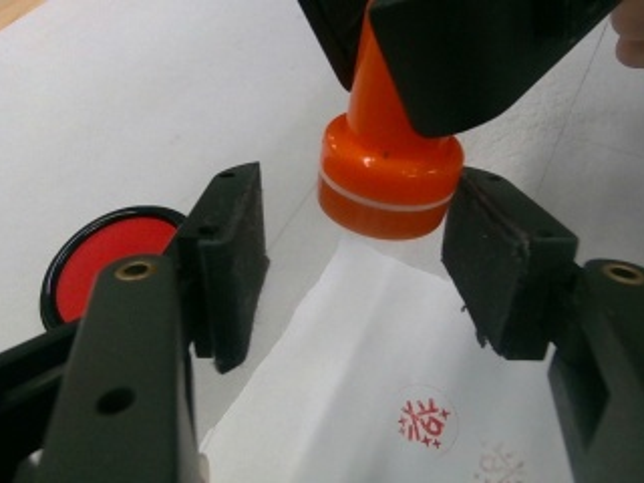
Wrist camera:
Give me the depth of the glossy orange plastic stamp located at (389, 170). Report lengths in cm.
Approximately 7.5 cm.
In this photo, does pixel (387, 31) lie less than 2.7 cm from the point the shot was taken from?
nope
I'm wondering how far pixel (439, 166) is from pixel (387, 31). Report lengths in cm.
That's roughly 2.8 cm.
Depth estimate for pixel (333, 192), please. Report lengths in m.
Roughly 0.081 m.
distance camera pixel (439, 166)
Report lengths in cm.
That's 7.6 cm.
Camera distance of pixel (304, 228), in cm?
Roughly 19.7 cm from the viewpoint.
